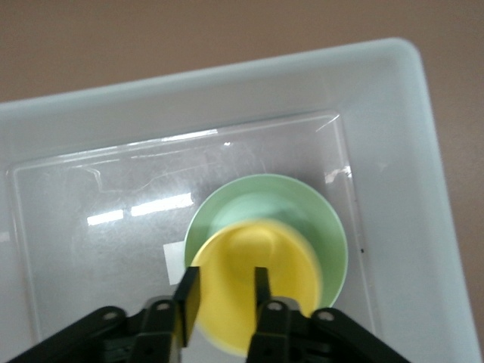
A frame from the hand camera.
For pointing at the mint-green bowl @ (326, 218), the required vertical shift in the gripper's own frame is up.
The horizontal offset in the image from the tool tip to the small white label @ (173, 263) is 5.2 cm left.
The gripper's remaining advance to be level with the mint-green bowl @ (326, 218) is 6.3 cm.
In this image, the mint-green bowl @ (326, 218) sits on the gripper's right.
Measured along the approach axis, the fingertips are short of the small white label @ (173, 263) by 9.0 cm.
